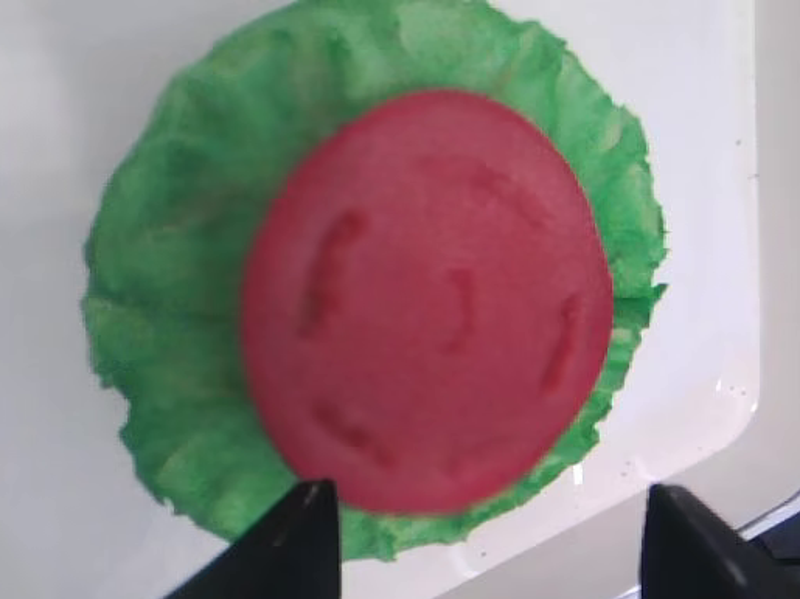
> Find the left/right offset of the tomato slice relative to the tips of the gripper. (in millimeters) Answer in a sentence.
The left/right displacement of the tomato slice relative to the tool tip is 11 mm left.
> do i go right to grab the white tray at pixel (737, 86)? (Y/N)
Y
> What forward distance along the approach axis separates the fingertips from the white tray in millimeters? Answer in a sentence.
The forward distance from the fingertips along the gripper's pointing direction to the white tray is 108 mm.
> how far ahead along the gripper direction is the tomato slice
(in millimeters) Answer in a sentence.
The gripper's remaining advance to be level with the tomato slice is 27 mm.
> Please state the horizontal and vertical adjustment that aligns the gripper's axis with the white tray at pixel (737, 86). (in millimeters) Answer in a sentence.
The in-plane displacement from the gripper axis to the white tray at pixel (737, 86) amounts to 65 mm right and 58 mm up.
